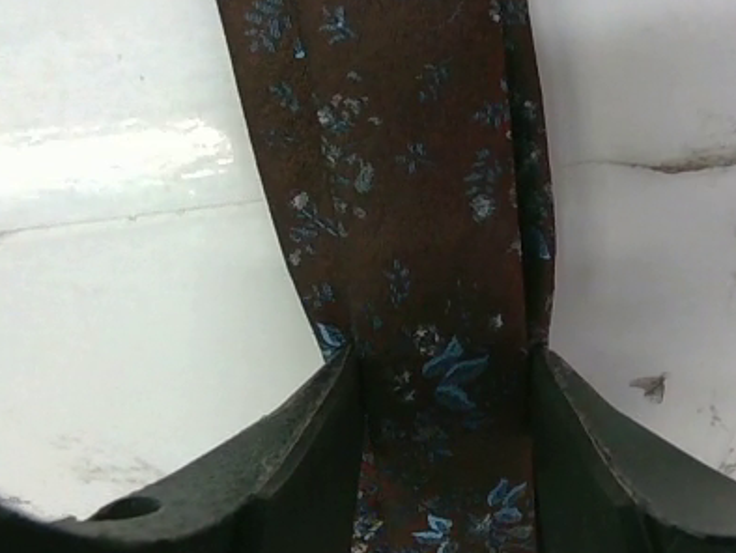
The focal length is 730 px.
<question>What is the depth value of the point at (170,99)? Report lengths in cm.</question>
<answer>About 13.2 cm</answer>
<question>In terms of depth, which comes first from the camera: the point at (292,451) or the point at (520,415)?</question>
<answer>The point at (292,451)</answer>
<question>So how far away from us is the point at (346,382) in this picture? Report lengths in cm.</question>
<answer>About 12.9 cm</answer>
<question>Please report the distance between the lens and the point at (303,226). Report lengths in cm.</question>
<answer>About 13.6 cm</answer>
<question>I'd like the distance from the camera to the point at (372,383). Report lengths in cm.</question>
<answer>About 13.9 cm</answer>
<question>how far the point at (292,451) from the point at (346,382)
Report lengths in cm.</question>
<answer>About 3.4 cm</answer>
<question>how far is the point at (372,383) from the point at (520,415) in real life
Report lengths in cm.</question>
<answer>About 3.0 cm</answer>
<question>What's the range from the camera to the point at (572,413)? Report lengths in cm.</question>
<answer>About 10.5 cm</answer>
